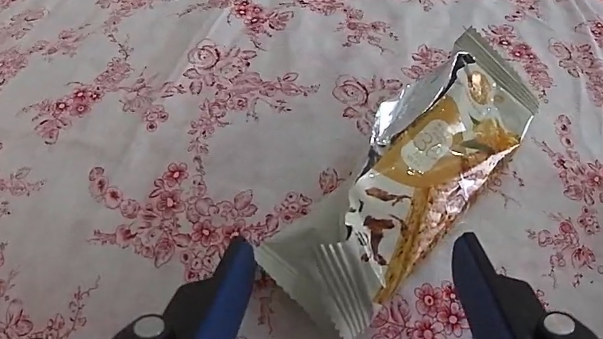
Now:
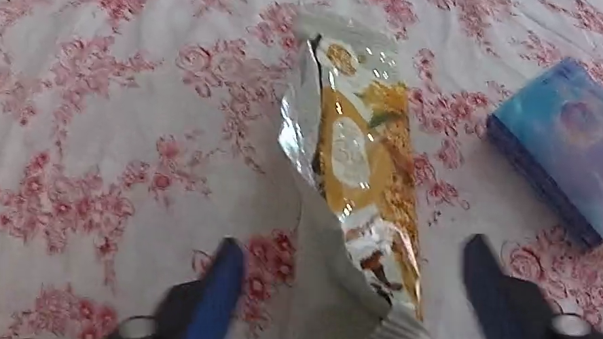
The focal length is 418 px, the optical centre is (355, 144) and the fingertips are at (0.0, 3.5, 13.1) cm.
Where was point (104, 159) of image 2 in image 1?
[258, 185]
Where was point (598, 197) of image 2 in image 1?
out of view
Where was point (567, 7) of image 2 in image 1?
out of view
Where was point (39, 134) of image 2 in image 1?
[173, 143]
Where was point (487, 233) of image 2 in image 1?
out of view
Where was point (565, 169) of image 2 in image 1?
out of view
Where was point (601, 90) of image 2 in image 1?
out of view
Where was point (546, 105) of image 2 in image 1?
out of view
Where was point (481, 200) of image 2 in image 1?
out of view
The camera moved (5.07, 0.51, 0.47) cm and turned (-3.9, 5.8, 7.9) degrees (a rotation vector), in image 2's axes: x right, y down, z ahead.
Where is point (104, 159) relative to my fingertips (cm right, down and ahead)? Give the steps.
Match in image 1: (258, 185)
Lens distortion: too large to triangulate
Depth by eye ≈ 14.7 cm
Right of the camera ≈ -10.1 cm
Down from the camera ≈ 0.6 cm
From the fingertips = (right, down, depth) - fingertips = (-10.1, 0.6, 14.7) - (0.0, 3.5, 13.1) = (-10.1, -2.9, 1.6) cm
If I closed now, would that point be between the fingertips? no
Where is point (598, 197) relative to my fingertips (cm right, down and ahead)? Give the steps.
Match in image 1: out of view, so can't triangulate
Depth by eye ≈ 13.9 cm
Right of the camera ≈ 9.3 cm
Down from the camera ≈ 2.0 cm
From the fingertips = (right, down, depth) - fingertips = (9.3, 2.0, 13.9) - (0.0, 3.5, 13.1) = (9.3, -1.5, 0.8) cm
If I closed now, would that point be between the fingertips? no
